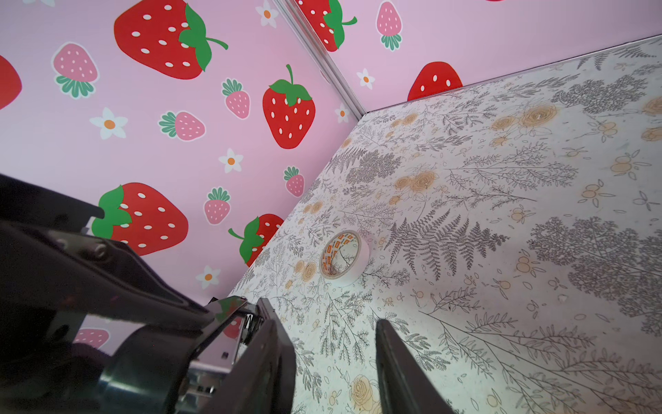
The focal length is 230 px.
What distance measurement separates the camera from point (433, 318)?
26.0cm

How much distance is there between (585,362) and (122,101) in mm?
812

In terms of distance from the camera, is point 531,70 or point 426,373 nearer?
point 426,373

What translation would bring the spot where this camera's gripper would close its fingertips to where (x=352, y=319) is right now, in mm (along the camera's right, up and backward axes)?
(38, -106, -234)

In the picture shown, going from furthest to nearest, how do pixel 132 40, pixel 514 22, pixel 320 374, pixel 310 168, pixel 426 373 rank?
1. pixel 310 168
2. pixel 132 40
3. pixel 514 22
4. pixel 320 374
5. pixel 426 373

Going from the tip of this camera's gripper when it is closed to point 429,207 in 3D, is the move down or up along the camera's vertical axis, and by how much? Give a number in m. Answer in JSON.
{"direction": "up", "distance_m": 0.041}

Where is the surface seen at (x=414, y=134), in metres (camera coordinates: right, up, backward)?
(0.192, 0.137, -0.506)

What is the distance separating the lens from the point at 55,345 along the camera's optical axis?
11.5 centimetres

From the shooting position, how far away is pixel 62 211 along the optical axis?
0.12 meters

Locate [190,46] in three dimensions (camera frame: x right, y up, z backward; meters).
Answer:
(-0.338, 0.358, -0.573)

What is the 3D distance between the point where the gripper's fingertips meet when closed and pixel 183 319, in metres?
0.06

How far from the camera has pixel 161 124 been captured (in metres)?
0.56

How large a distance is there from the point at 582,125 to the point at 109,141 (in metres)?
0.84

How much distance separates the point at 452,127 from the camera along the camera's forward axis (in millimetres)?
437

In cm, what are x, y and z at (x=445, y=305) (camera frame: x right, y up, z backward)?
(13.3, -11.0, -26.0)

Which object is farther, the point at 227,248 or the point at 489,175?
the point at 227,248

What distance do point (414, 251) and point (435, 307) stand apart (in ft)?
0.26

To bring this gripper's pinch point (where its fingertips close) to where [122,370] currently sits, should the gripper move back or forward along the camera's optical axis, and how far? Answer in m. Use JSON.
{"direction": "back", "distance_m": 0.017}

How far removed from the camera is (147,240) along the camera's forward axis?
58.1 cm

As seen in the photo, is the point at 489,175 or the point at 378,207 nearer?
the point at 489,175

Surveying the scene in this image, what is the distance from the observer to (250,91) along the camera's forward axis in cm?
65.4

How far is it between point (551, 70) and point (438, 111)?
0.585ft

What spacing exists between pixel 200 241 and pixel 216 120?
312 mm

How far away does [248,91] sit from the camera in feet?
2.13

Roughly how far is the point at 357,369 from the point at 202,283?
0.54 meters

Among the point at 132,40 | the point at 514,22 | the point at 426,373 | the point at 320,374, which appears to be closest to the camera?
the point at 426,373

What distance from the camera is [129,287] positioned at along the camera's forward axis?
0.10 metres
